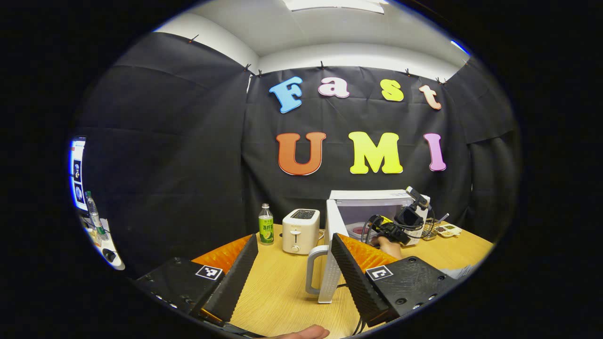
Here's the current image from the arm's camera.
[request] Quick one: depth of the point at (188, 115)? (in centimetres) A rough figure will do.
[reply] Depth: 58cm.
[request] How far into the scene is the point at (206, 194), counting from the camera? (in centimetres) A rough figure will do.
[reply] 68cm.
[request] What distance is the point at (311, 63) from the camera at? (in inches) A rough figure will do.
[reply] About 37in from the camera.
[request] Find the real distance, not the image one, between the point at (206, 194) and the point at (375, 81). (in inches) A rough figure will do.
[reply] Around 56in.
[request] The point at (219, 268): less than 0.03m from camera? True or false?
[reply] False
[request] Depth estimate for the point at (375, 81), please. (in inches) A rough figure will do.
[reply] That's 33in.
